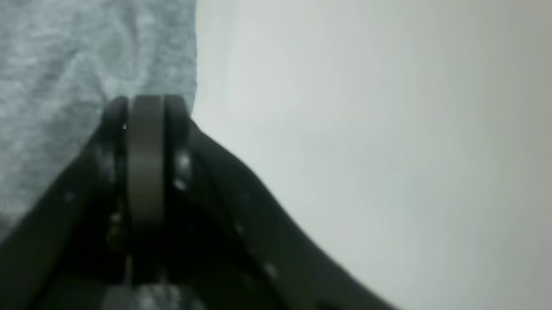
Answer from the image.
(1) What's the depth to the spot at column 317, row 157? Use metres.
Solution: 0.141
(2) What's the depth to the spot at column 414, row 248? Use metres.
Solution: 0.148
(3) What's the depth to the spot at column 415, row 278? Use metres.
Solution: 0.147
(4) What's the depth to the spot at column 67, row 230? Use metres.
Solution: 0.069
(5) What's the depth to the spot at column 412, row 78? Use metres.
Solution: 0.157
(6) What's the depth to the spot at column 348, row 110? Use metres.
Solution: 0.147
